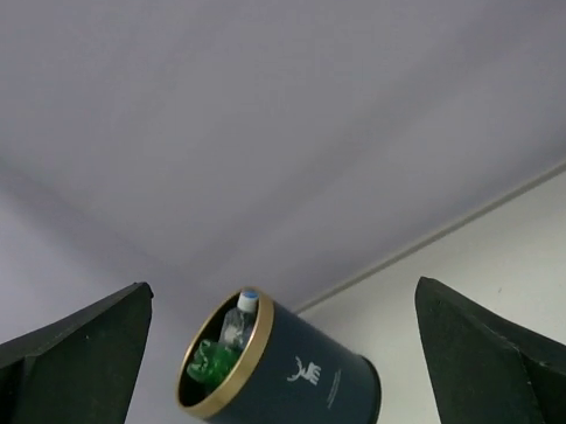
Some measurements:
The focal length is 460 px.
depth reading for the point at column 168, row 370: 105.5 centimetres
measured depth of the point at column 360, row 157: 85.8 centimetres
viewer distance to the point at column 512, row 159: 78.9 centimetres
the point at column 343, row 245 depth from viewpoint: 102.3 centimetres
estimated depth of the point at column 375, row 90: 76.6 centimetres
measured depth of the point at column 323, row 158: 87.8 centimetres
